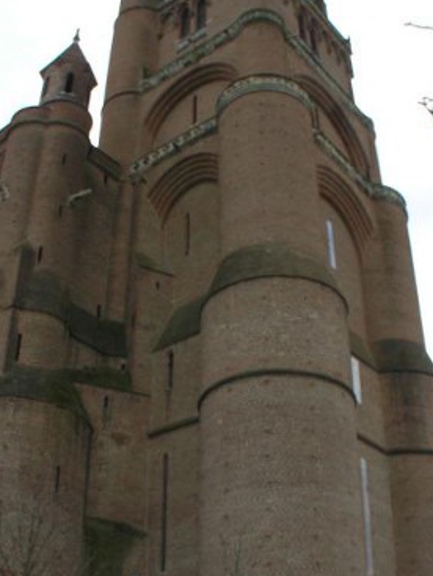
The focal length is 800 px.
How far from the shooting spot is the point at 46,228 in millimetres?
22467

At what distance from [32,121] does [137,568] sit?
13.9 metres

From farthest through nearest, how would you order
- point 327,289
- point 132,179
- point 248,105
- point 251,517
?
1. point 132,179
2. point 248,105
3. point 327,289
4. point 251,517

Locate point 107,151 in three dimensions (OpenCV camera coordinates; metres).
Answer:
(-3.77, -4.71, 28.15)

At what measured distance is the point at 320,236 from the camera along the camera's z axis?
20229 millimetres

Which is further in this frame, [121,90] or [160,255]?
[121,90]

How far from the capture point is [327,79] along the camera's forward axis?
29.4 meters

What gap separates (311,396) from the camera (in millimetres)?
16471

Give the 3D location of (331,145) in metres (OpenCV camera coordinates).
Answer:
(3.68, -4.53, 25.86)

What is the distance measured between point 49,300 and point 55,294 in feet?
1.22

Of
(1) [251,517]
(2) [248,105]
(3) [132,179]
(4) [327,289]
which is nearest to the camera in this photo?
(1) [251,517]

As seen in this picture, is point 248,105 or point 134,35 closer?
point 248,105

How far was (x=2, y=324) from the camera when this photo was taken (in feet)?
65.7

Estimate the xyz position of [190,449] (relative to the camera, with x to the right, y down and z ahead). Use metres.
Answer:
(-0.62, 3.90, 19.20)

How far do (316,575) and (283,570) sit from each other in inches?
24.2

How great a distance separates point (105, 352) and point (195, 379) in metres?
3.10

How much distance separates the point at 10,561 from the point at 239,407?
18.3 feet

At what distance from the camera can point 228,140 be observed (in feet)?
72.8

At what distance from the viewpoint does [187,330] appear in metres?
21.2

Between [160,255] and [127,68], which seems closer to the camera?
[160,255]

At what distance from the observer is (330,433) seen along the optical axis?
1622 cm

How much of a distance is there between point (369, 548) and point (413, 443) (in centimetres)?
372

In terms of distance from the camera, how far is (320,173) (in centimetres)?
2467
